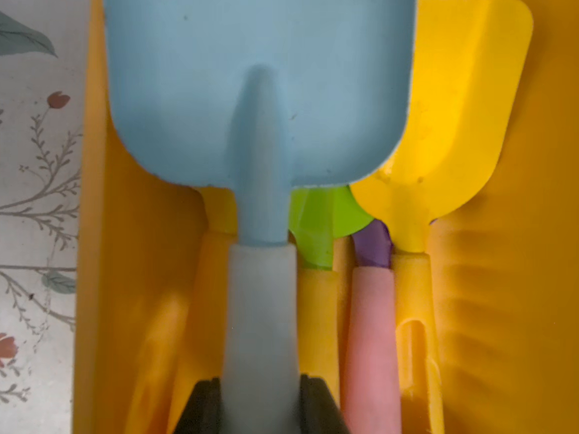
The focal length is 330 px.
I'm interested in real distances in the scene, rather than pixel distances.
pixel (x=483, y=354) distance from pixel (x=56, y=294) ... 18 centimetres
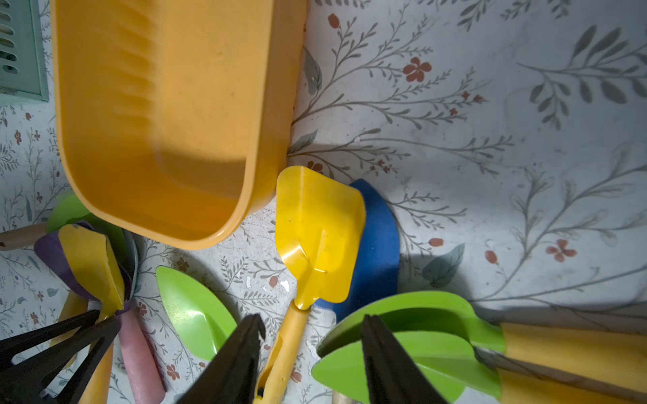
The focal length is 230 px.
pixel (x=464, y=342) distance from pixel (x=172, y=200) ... 23 centimetres
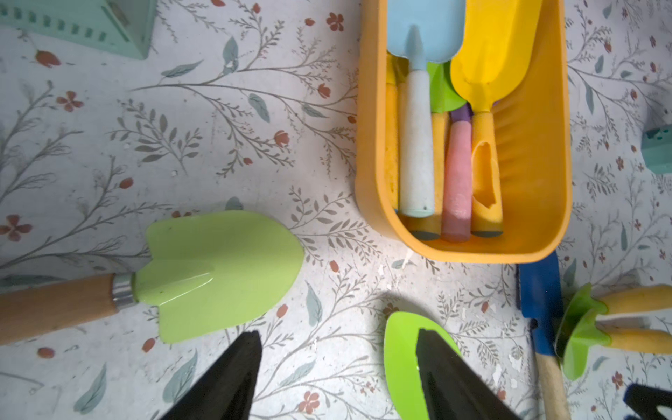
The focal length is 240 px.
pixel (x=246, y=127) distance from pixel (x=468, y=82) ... 20 centimetres
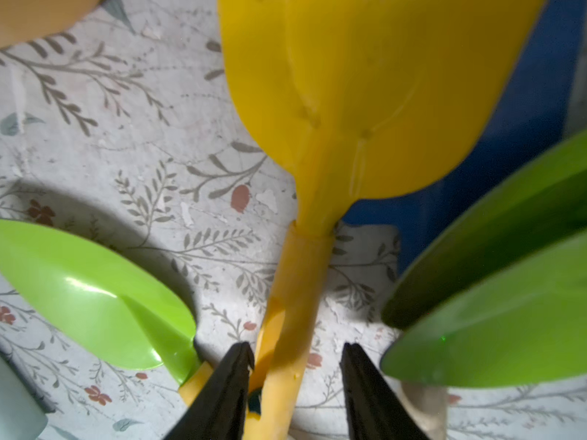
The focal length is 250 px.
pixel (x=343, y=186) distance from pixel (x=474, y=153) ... 4 centimetres
